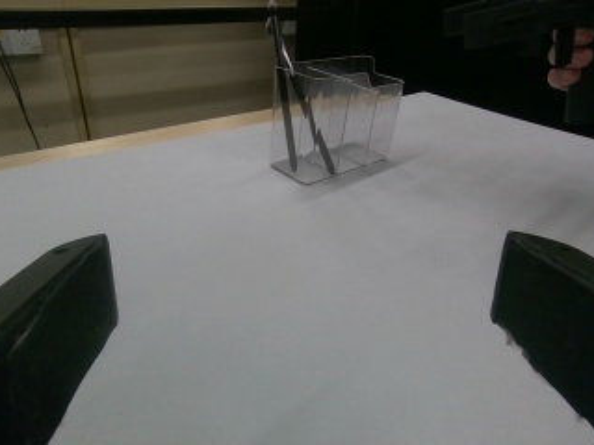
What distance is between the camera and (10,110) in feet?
3.937

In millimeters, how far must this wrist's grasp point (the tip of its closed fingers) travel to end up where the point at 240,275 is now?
159

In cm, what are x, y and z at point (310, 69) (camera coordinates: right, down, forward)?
(1.3, -14.7, 38.8)

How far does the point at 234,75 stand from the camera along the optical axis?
171.3 centimetres

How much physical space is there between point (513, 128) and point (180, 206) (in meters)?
0.485

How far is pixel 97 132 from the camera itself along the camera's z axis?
142.9 cm

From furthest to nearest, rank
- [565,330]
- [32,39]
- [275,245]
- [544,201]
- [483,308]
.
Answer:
[32,39]
[544,201]
[275,245]
[483,308]
[565,330]

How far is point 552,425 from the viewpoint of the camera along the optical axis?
0.198 metres

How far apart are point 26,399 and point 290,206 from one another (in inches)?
11.66

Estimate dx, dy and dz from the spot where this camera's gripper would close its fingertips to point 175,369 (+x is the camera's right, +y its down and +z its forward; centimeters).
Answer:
(-6.2, 6.7, 8.5)

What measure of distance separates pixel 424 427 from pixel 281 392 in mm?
67

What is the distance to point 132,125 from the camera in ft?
4.941

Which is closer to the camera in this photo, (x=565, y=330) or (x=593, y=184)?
(x=565, y=330)

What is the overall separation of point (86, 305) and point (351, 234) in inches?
10.15

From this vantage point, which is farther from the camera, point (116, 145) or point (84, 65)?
point (84, 65)

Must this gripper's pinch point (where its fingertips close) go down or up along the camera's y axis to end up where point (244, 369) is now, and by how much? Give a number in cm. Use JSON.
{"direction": "down", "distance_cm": 6.8}

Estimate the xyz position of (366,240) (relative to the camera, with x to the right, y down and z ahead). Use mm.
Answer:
(53, 14, 316)

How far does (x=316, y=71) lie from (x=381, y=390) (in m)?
0.295

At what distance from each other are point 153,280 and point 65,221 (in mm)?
106

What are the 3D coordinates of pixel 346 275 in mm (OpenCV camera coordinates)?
(33, 36, 277)

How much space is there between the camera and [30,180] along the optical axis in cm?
34.9

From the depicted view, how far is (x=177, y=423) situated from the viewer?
0.176 m

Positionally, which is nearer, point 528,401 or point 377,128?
point 528,401

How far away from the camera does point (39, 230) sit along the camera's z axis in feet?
0.941

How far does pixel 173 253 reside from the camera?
0.918ft

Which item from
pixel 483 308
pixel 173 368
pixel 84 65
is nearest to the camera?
pixel 173 368

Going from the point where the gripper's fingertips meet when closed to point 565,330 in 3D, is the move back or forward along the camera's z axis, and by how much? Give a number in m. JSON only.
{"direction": "back", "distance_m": 0.039}
